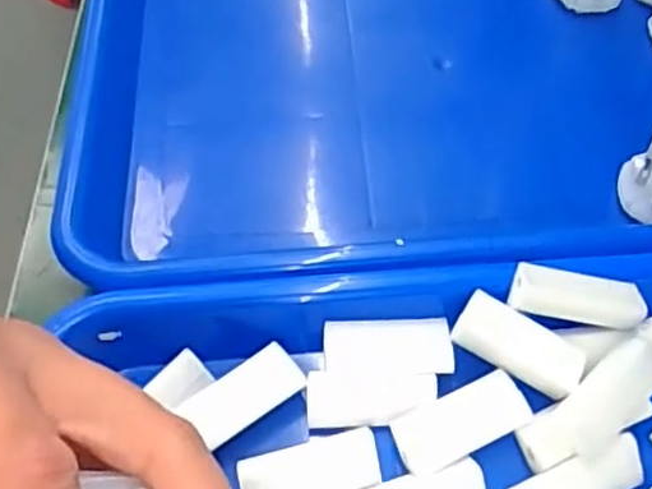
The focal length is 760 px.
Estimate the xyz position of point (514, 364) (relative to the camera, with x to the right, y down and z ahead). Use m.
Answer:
(0.067, 0.043, 0.268)

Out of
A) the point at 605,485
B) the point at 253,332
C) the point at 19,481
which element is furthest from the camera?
the point at 253,332

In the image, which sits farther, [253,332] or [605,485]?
[253,332]

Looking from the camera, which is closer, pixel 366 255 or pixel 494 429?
pixel 494 429

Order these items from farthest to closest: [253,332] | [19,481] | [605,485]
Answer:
[253,332], [605,485], [19,481]

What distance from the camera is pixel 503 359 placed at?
0.883 feet

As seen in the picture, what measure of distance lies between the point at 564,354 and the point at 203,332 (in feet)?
0.422

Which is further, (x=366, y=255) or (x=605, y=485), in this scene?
(x=366, y=255)

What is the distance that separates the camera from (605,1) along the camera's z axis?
38.0cm

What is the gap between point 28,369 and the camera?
7.11 inches

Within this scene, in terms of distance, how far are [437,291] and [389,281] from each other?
0.018 m

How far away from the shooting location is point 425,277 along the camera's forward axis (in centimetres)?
27.8

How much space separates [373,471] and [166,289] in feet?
0.313

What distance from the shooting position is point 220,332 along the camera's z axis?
0.282 meters

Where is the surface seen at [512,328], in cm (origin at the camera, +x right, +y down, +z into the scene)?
(6.6, 3.0, 26.8)

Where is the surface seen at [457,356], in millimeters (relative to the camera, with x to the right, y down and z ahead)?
(47, 40, 271)

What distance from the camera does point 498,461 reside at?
25.6 cm

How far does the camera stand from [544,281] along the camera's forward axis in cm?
26.5

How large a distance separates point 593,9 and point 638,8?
0.025 metres

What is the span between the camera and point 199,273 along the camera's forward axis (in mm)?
282

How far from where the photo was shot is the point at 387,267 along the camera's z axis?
279 mm
